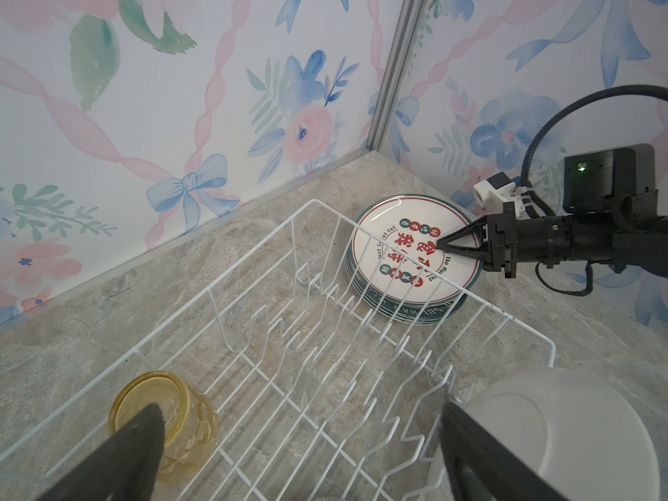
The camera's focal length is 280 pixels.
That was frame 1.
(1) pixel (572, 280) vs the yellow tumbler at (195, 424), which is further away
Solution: pixel (572, 280)
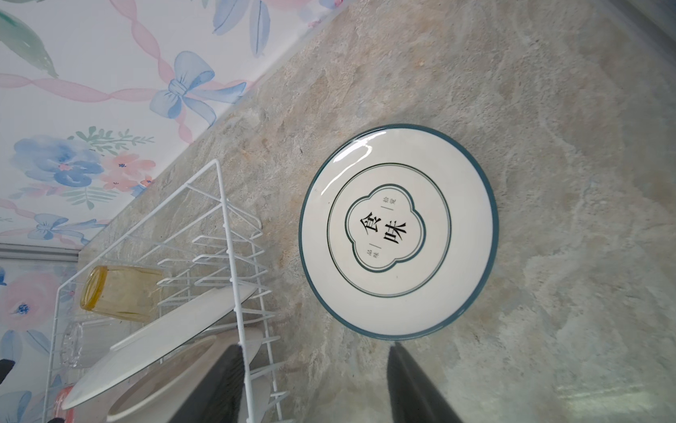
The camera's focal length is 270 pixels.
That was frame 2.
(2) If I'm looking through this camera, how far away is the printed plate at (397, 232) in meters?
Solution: 0.282 meters
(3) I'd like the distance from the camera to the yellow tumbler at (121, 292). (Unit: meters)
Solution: 0.382 meters
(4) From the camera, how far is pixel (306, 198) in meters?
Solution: 0.322 meters
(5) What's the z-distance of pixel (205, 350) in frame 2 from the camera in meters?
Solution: 0.264 meters
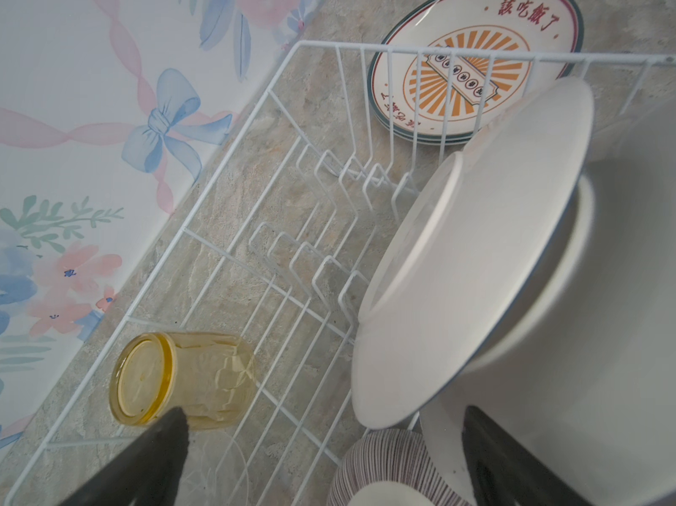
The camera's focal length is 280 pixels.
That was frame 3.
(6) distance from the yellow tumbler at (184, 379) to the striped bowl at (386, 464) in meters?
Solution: 0.152 meters
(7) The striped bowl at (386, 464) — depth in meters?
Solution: 0.171 meters
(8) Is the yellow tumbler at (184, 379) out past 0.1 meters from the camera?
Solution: yep
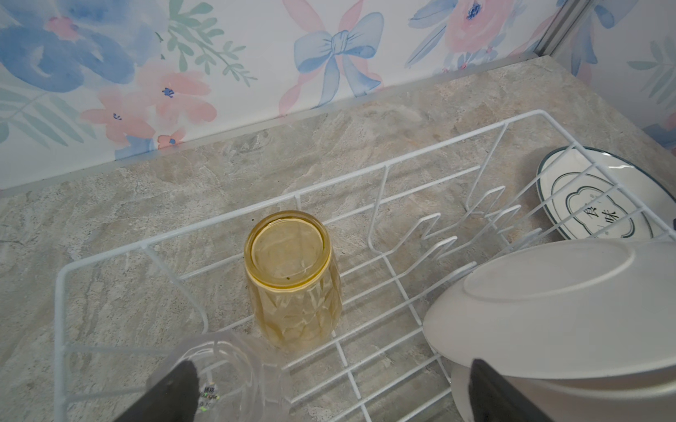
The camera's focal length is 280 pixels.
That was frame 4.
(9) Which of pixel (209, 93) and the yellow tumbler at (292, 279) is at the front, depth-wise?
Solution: the yellow tumbler at (292, 279)
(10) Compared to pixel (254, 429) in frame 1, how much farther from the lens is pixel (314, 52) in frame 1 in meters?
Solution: 0.184 meters
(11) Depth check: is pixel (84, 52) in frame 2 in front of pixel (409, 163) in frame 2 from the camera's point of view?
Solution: nope
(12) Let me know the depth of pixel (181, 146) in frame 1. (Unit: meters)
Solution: 0.407 meters
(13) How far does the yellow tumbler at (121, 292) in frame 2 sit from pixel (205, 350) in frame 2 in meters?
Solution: 0.227 meters
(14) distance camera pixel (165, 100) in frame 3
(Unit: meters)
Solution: 0.399 meters
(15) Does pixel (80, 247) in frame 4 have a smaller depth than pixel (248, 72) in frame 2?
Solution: yep
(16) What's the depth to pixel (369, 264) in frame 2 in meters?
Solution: 0.290 meters
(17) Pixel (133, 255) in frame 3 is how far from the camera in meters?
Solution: 0.443 meters
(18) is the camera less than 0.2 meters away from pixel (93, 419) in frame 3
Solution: nope
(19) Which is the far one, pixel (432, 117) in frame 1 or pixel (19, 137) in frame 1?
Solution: pixel (432, 117) in frame 1
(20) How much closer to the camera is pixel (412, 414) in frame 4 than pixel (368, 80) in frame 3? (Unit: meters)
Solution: 0.096 meters
